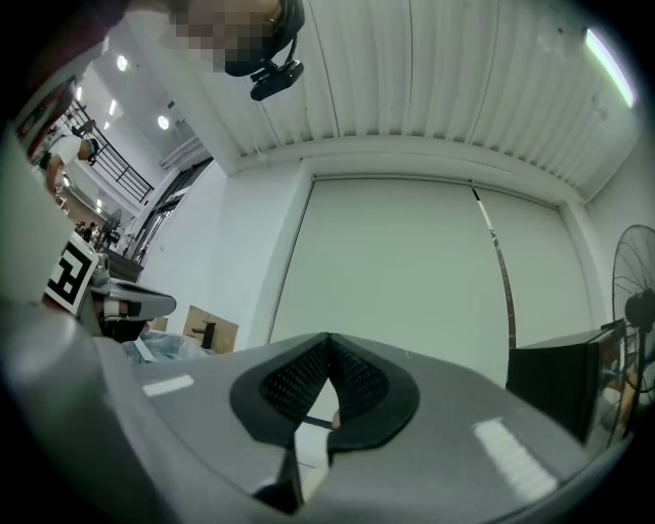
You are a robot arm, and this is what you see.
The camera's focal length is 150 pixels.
Which of these two is further from the camera: the surface at (434, 215), the surface at (213, 225)?
surface at (213, 225)
Estimate how far from the lens the surface at (340, 154) is. (Unit: metres) Digits only.
1.41
In this picture, how far from the camera is the surface at (406, 148), in metres? Digits only.
1.23
